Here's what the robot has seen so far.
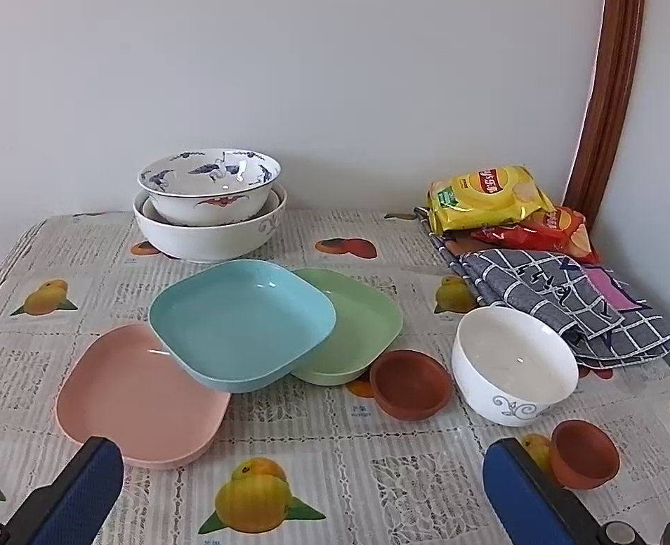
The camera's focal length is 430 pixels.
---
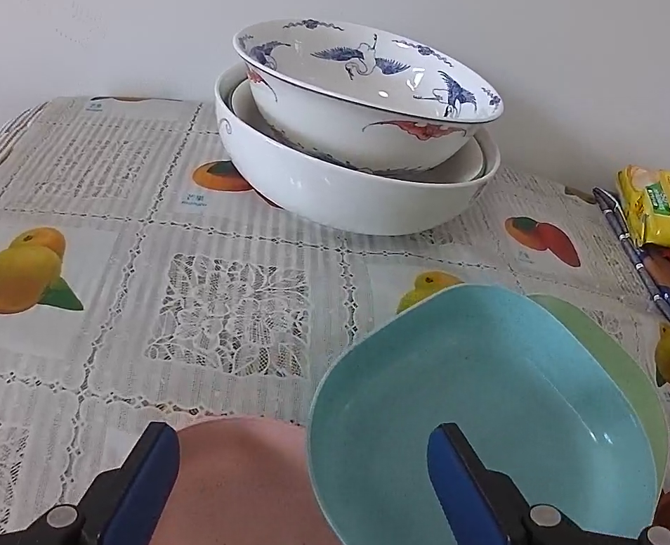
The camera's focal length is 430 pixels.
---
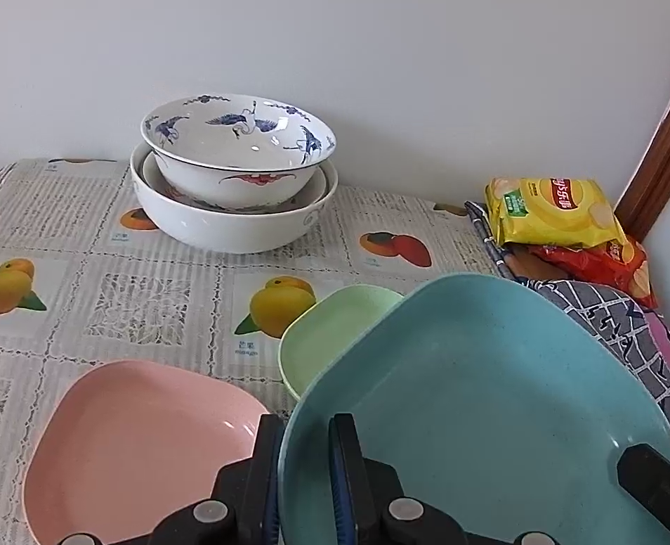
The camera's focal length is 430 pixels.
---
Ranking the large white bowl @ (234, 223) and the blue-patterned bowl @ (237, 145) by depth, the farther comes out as the blue-patterned bowl.
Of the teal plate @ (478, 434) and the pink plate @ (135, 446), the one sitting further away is the pink plate.
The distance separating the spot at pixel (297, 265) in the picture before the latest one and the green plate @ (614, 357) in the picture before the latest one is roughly 8.4 inches.
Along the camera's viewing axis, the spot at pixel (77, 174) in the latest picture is 17.0 inches out.
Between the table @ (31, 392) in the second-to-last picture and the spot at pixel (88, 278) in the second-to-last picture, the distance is 2.9 inches.
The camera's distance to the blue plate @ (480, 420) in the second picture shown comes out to 6.8 inches.
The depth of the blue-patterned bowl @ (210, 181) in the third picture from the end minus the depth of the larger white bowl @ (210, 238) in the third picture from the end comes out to 5.2 inches.
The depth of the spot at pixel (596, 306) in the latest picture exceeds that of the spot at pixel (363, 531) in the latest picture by 14.2 inches.
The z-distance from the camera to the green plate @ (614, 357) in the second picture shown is 9.2 inches.
